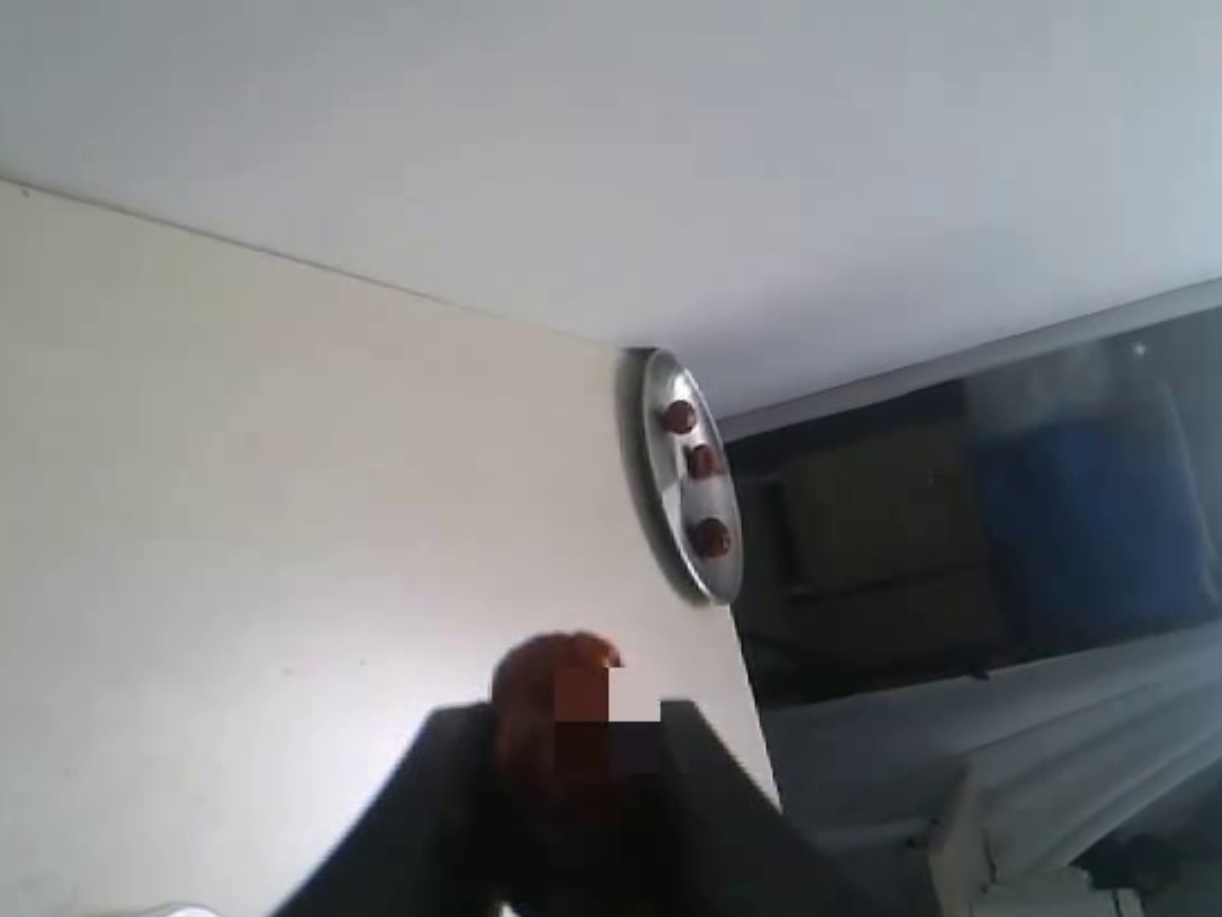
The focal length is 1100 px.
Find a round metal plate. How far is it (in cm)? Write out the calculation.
Position in the image: (690, 500)
Edges: (656, 352), (719, 603)
Apparent size = √((719 - 656)² + (603 - 352)²) = 259 px
True size ≈ 19.6 cm
Distance = focal length · true size / apparent size = 1100 · 19.6 / 259 = 83.2 cm
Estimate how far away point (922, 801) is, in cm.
200.0
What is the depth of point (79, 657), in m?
0.305
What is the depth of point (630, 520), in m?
0.738
